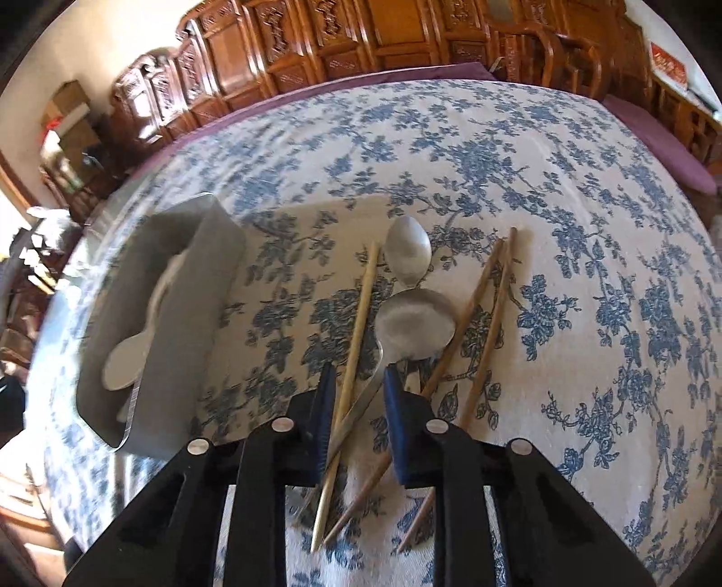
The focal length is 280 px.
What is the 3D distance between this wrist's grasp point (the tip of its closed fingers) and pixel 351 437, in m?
0.03

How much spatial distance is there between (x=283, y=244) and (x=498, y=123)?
0.28 meters

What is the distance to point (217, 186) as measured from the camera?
1.020 feet

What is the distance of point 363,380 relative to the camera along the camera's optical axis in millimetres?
149

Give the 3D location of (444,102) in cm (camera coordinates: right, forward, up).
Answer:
(11.8, 29.6, 27.9)

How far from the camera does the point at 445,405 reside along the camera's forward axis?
0.13 m

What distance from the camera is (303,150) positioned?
0.29 m

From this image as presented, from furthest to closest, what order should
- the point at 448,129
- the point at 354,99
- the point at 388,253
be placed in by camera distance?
the point at 354,99 → the point at 448,129 → the point at 388,253

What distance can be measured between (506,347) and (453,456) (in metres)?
0.09

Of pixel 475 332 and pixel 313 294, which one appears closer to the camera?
pixel 475 332

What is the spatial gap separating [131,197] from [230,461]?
0.71 meters

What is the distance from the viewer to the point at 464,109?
10.90 inches

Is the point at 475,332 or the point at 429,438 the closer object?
the point at 429,438

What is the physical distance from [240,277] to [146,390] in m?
0.12

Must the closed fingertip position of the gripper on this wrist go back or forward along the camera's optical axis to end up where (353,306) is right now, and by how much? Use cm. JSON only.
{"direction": "forward", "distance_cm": 4.3}

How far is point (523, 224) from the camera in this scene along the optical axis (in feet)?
0.57

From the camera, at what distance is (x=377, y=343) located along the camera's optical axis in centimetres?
15.7

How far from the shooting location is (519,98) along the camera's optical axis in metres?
0.28

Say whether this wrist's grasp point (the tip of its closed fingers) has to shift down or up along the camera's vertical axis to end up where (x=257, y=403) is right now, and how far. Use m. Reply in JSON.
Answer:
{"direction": "down", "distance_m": 0.024}

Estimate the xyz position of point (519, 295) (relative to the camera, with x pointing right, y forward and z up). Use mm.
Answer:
(98, 149, 6)

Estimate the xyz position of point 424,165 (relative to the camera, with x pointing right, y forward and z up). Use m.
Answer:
(0.060, 0.228, 0.129)

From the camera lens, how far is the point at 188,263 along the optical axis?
6.30 inches

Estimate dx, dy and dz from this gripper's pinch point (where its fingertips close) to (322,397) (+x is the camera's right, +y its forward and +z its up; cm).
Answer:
(-1.4, -3.6, 0.4)

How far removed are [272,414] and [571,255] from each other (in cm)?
22.3

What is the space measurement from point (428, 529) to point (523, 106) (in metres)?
0.47

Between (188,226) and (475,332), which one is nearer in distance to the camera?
(475,332)

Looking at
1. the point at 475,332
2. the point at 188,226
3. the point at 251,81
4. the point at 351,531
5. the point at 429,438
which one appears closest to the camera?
the point at 429,438
